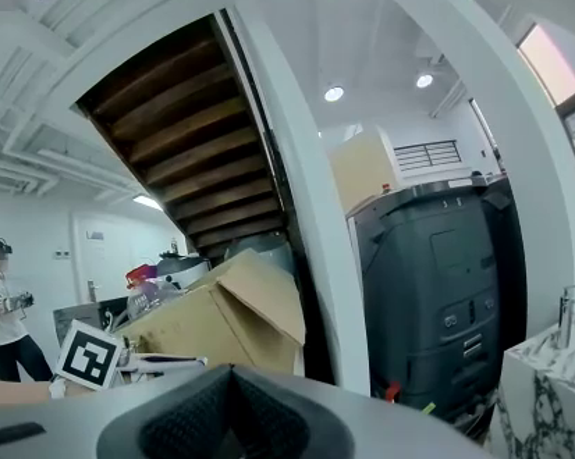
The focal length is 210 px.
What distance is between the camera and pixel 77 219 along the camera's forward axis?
1993mm

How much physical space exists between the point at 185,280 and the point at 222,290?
3.964ft

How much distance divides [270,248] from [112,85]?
6.110 ft

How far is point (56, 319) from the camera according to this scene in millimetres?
670

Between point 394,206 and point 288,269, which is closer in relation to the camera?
point 394,206

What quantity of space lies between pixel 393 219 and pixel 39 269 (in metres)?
3.177

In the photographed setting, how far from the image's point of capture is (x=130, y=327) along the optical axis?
0.501 meters

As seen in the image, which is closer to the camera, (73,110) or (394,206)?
(394,206)

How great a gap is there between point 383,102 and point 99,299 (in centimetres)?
793.8

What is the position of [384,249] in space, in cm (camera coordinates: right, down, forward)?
(37.5, 6.9, 80.5)

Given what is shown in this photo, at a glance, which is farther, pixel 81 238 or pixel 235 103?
pixel 81 238

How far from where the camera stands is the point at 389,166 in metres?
1.853

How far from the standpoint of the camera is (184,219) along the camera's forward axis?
231.2 centimetres

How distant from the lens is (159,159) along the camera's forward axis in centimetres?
177.6

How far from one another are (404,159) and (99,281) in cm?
804.1

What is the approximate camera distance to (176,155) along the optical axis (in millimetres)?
1820

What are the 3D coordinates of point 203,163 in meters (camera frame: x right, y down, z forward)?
(-0.767, -0.653, 1.891)

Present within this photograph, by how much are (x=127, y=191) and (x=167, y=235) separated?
1790 mm

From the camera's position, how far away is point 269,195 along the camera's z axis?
2.363 meters

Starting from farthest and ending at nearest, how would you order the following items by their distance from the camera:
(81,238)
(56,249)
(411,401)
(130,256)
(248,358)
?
1. (130,256)
2. (81,238)
3. (56,249)
4. (411,401)
5. (248,358)

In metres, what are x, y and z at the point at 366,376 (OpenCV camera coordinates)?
(0.304, 0.495, 0.635)

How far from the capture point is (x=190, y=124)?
1600 millimetres

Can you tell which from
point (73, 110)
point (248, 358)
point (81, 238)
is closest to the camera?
point (248, 358)
